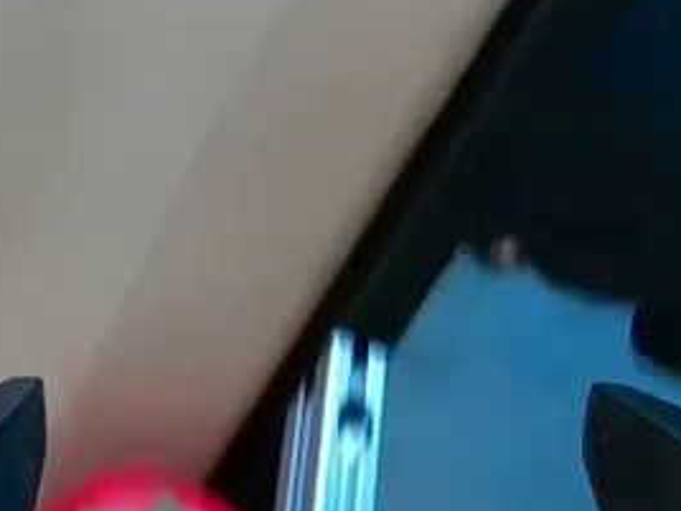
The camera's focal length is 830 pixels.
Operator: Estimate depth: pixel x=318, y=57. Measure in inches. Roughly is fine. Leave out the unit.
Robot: 8
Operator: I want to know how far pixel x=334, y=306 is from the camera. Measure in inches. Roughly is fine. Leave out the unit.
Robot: 9
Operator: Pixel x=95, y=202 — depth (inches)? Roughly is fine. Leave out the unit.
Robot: 7
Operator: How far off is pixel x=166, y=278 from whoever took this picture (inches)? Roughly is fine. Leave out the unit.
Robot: 8
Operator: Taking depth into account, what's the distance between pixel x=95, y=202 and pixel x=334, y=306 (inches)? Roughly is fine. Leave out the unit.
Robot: 3
